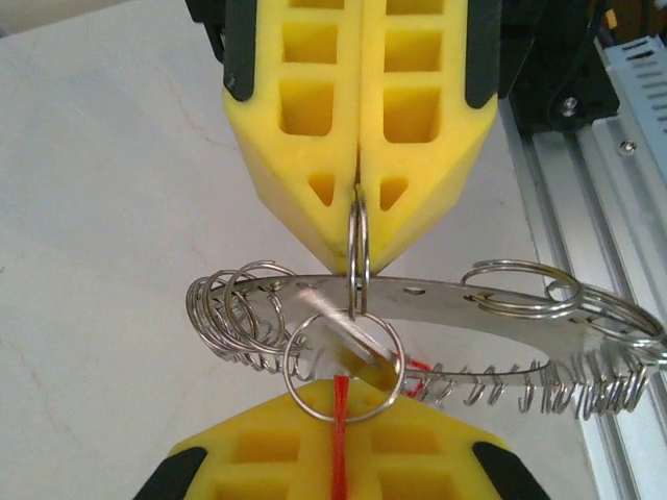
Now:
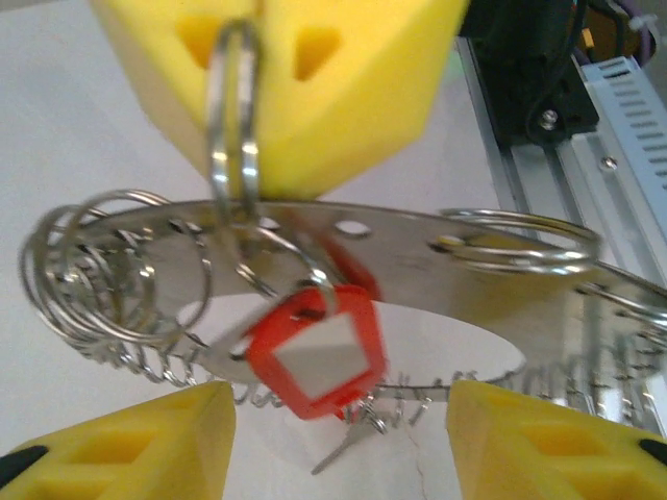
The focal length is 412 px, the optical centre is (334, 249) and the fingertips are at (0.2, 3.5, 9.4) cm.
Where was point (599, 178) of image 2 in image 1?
[618, 162]
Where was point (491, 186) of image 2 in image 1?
[512, 174]
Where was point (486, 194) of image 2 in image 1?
[507, 181]
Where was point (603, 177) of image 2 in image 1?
[622, 161]
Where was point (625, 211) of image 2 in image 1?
[643, 194]
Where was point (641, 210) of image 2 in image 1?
[659, 193]
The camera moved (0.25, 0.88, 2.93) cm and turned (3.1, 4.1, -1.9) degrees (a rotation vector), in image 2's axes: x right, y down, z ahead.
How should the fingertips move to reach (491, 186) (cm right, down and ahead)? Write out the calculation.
Same point in image 1: (512, 174)
Lens distortion: small
Without the rotation = (512, 174) rotated by (-3.1, -4.1, 1.9) degrees = (479, 204)
Shift in y = 204 − 186 = 18 px
Pixels from centre = 204 − 249 = -45 px
Depth = (focal length × move down − pixels from centre × move ahead) / shift = (412 × 0.88 − (-45) × 2.93) / 18 = (362.56 − (-131.85)) / 18 = 494.41 / 18 = 27.5 cm
Right of the camera = (x − centre x) × depth / focal length = (491 − 334) × 27.5 / 412 = 10.5 cm
Down from the camera = (y − centre y) × depth / focal length = (186 − 249) × 27.5 / 412 = -4.2 cm
From the fingertips = (right, down, depth) − fingertips = (10.5, -4.2, 27.5) − (0.2, 3.5, 9.4) = (10.3, -7.7, 18.1) cm
If I closed now, would that point be between the fingertips? no
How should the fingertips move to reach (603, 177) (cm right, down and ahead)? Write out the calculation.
Same point in image 1: (622, 161)
Lens distortion: small
Without the rotation = (622, 161) rotated by (-3.1, -4.1, 1.9) degrees = (580, 196)
Shift in x = 580 − 603 = -23 px
Pixels from centre = 580 − 334 = 246 px
Depth = (focal length × move right − pixels from centre × move ahead) / shift = (412 × 0.25 − 246 × 2.93) / (-23) = (103 − 720.78) / (-23) = -617.78 / (-23) = 26.9 cm
Right of the camera ≈ 17.9 cm
Down from the camera ≈ -4.8 cm
From the fingertips = (right, down, depth) − fingertips = (17.9, -4.8, 26.9) − (0.2, 3.5, 9.4) = (17.7, -8.3, 17.5) cm
If I closed now, would that point be between the fingertips? no
